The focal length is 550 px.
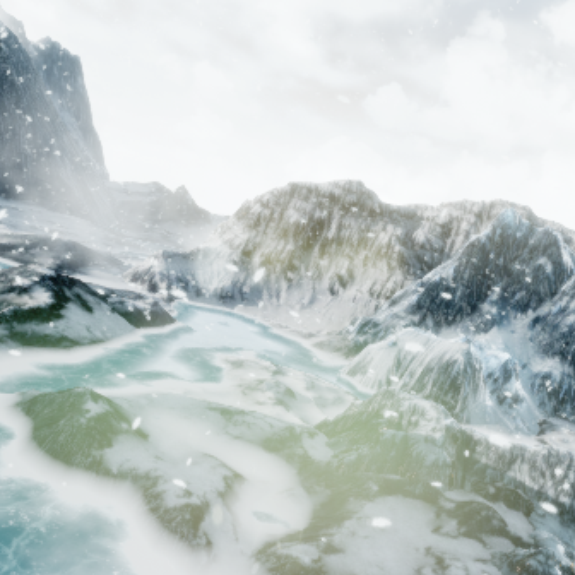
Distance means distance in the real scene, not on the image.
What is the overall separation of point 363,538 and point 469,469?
74.2 inches

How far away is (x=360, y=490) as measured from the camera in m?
5.93

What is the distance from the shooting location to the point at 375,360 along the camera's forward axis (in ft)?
39.8

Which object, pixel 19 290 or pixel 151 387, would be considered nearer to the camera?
pixel 151 387

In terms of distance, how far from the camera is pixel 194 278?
1752 centimetres

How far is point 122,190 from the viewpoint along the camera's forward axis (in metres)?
66.6

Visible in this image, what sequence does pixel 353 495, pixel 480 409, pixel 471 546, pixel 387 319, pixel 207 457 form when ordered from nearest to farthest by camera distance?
1. pixel 471 546
2. pixel 353 495
3. pixel 207 457
4. pixel 480 409
5. pixel 387 319

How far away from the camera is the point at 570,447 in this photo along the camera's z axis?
416 inches

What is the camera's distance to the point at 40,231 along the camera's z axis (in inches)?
873

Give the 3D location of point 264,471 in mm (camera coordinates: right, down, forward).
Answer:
(-281, 2242, 6621)

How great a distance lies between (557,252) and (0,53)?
33.8m

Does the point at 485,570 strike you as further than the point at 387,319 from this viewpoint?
No

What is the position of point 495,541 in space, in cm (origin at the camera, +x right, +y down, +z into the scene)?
(200, 245, 523)

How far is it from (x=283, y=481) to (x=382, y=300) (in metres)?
12.2

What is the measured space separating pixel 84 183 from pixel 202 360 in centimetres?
3082

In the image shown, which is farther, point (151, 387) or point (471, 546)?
point (151, 387)

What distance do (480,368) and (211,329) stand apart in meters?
6.86

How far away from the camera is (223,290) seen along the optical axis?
1729 cm

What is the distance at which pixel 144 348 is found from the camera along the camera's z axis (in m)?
10.8

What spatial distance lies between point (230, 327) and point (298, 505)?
9407 millimetres

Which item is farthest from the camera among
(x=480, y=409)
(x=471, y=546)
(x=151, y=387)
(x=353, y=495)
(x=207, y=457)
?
(x=480, y=409)

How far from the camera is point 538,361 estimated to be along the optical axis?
1390 centimetres

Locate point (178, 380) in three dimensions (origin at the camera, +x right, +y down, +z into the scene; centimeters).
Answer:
(-185, 159, 929)
